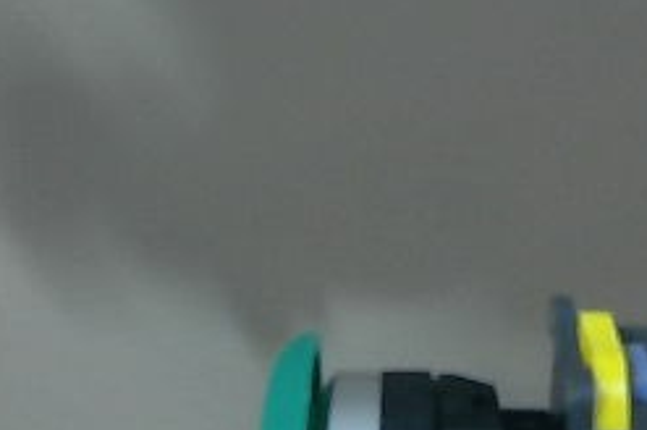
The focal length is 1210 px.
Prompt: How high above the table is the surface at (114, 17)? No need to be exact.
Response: 0cm

